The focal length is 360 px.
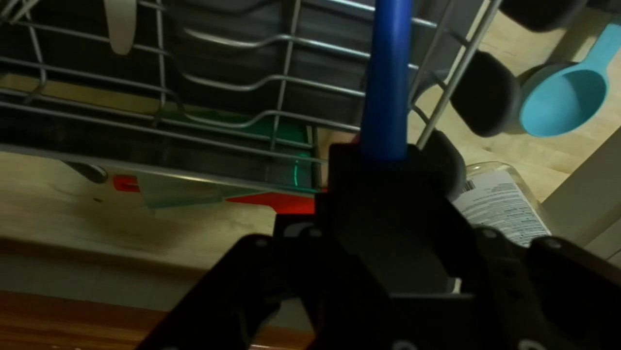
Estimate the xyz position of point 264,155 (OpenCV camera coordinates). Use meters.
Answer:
(-0.038, -0.017, 0.282)

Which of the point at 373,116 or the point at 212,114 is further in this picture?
the point at 212,114

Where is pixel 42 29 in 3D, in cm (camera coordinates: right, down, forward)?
(-18.8, -10.2, 24.8)

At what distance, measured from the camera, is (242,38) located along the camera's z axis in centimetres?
26.7

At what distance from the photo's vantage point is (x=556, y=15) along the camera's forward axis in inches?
6.54

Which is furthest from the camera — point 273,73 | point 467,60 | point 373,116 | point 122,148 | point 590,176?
point 590,176

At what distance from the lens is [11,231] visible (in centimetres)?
44.4

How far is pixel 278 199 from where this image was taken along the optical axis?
400mm

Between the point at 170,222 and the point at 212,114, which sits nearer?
the point at 212,114

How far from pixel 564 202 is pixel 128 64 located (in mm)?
485

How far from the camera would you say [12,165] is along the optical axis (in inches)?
14.87

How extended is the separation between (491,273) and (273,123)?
232mm

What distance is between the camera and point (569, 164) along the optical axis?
390 mm

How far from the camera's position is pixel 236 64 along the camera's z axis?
0.271 m

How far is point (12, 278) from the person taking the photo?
1.522 ft

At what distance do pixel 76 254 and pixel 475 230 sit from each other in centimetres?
51.9

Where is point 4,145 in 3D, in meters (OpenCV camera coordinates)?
(-0.197, -0.020, 0.228)

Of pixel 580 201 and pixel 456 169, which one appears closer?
pixel 456 169

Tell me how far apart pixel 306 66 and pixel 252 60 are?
41mm

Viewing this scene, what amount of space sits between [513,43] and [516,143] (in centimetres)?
11.4

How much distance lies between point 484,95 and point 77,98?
0.291 metres

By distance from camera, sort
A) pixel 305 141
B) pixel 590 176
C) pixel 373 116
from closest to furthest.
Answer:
pixel 373 116 → pixel 305 141 → pixel 590 176

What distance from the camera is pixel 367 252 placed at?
5.73 inches
